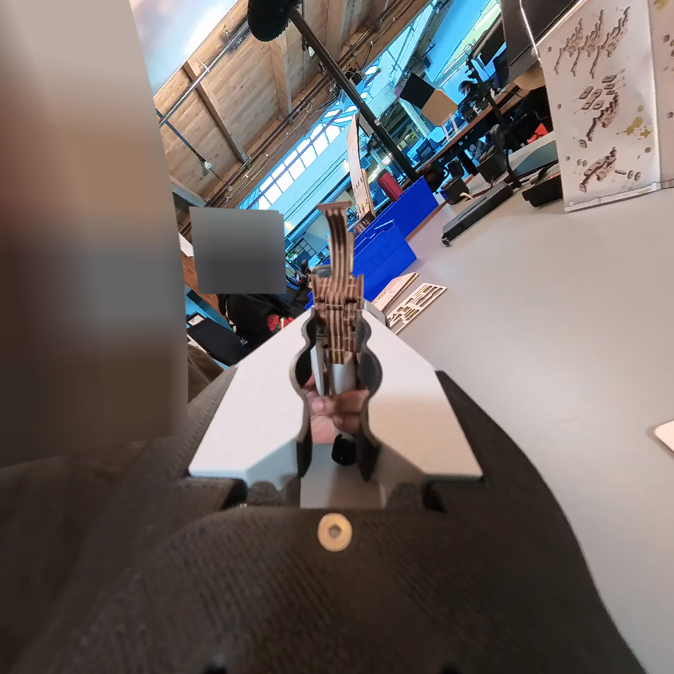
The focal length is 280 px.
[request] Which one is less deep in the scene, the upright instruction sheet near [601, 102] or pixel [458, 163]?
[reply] upright instruction sheet near [601, 102]
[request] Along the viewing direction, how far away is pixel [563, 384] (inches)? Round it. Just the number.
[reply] 7
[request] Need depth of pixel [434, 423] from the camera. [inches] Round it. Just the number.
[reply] 3
